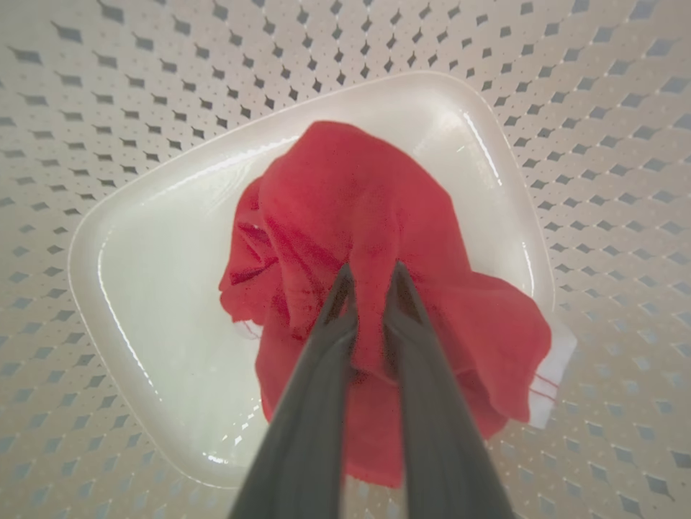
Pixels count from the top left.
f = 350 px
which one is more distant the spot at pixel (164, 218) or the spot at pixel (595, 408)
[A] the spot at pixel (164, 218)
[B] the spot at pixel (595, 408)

[A]

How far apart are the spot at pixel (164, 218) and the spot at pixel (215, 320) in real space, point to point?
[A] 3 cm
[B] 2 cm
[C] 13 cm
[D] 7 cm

[D]

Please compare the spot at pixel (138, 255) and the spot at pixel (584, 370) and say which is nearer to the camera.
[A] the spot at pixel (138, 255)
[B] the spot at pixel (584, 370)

[B]

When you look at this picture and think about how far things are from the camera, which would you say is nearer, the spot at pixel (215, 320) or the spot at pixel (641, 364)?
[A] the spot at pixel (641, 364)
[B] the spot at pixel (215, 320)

[A]

